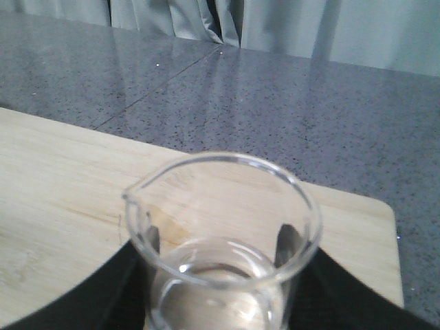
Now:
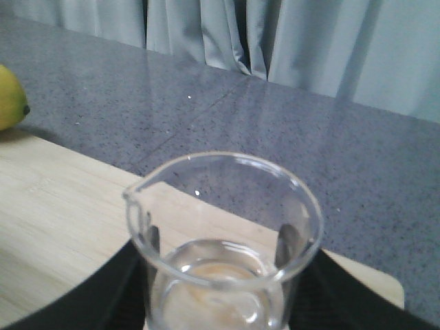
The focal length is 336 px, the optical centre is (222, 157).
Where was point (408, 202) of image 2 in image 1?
[391, 141]
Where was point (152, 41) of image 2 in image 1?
[117, 19]
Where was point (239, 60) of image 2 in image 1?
[209, 28]
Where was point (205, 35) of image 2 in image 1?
[172, 7]
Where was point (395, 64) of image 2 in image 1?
[368, 17]
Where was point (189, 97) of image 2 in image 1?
[157, 65]
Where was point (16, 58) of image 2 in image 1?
out of view
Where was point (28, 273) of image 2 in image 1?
out of view
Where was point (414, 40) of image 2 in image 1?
out of view
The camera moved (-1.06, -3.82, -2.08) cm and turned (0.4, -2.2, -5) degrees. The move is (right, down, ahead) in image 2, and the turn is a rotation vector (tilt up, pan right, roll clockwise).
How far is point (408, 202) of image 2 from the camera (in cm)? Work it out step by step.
Match in image 1: (391, 141)
Lens distortion: small
Without the rotation = (391, 141) rotated by (-0.4, 2.2, 5) degrees = (408, 159)
Parallax in y = 159 − 202 = -43 px
Pixels from centre = 159 − 157 = 2 px
Depth = (focal length × move down − pixels from centre × move ahead) / parallax = (336 × (-3.82) − 2 × (-2.08)) / (-43) = (-1283.52 − (-4.16)) / (-43) = -1279.36 / (-43) = 29.8 cm
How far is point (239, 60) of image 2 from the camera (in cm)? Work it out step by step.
Match in image 1: (209, 28)
Lens distortion: small
Without the rotation = (209, 28) rotated by (-0.4, 2.2, 5) degrees = (233, 31)
Parallax in y = 31 − 60 = -29 px
Pixels from centre = 31 − 157 = -126 px
Depth = (focal length × move down − pixels from centre × move ahead) / parallax = (336 × (-3.82) − (-126) × (-2.08)) / (-29) = (-1283.52 − 262.08) / (-29) = -1545.6 / (-29) = 53.3 cm
